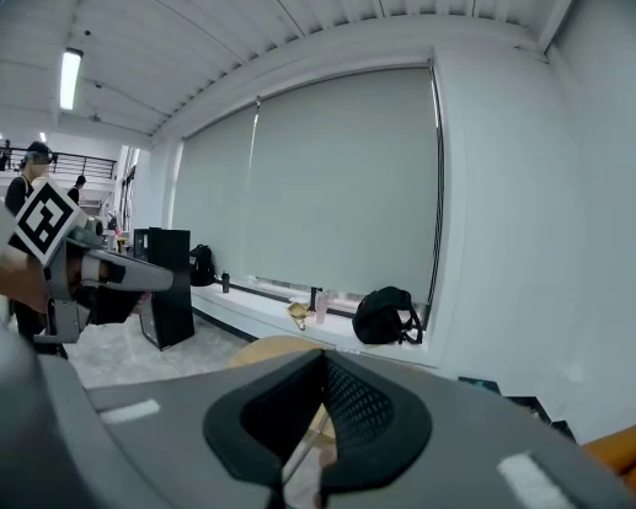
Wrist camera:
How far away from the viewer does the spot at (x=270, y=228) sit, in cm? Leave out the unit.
167.8
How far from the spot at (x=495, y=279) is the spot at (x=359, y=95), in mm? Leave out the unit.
1657
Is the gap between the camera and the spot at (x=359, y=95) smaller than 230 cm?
yes
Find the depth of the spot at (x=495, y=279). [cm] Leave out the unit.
78.3
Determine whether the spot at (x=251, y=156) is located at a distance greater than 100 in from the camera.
no
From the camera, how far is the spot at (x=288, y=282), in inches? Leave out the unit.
63.9
